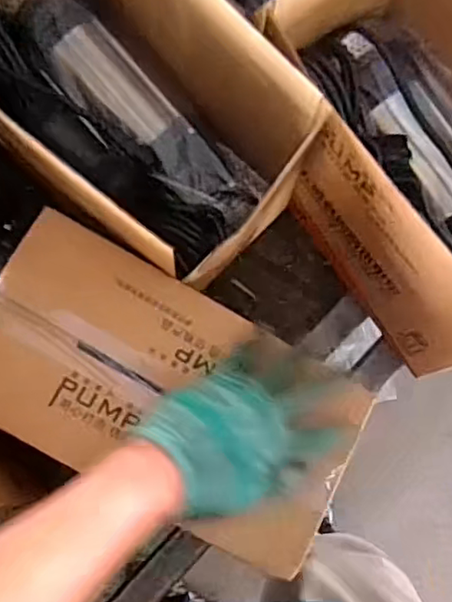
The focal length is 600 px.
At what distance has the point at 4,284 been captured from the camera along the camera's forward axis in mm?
508

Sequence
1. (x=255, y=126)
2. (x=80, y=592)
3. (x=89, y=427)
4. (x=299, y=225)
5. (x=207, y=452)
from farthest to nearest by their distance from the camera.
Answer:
1. (x=299, y=225)
2. (x=255, y=126)
3. (x=89, y=427)
4. (x=207, y=452)
5. (x=80, y=592)

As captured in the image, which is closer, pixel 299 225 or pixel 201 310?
pixel 201 310

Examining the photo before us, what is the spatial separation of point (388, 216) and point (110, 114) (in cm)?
28.5

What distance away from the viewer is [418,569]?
1546 mm

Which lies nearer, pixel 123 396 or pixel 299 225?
pixel 123 396

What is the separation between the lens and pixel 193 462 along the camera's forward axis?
1.436 feet

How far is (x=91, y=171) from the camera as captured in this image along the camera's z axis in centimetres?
56.3

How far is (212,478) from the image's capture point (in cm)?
44.1

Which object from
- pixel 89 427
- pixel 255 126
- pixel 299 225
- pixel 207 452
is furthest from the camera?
pixel 299 225

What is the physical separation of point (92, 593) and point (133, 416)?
154mm

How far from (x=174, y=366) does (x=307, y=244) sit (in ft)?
0.789

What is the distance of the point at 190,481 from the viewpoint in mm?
434

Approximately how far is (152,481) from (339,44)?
1.451ft

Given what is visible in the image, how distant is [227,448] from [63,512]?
0.130 meters

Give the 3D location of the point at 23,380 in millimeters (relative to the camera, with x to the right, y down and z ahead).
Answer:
(-169, 68, 494)

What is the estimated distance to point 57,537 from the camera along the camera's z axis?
1.218 ft

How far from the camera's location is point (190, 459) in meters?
0.437

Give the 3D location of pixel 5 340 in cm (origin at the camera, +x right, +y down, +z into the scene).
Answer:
(-18.5, 3.5, 49.9)

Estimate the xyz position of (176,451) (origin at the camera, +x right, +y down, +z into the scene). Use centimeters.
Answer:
(-3.7, 11.2, 43.6)

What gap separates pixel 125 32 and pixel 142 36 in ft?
0.068

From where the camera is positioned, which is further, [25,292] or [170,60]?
[170,60]

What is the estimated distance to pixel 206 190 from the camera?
0.601 meters
